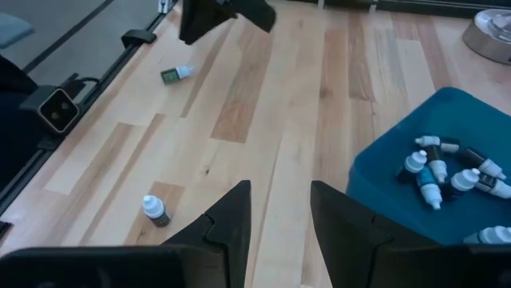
Planning a pinch grasp on the small bottle at pixel x=153, y=206: how wide is it, in cm?

The estimated width of the small bottle at pixel x=153, y=206 is 1.8 centimeters.

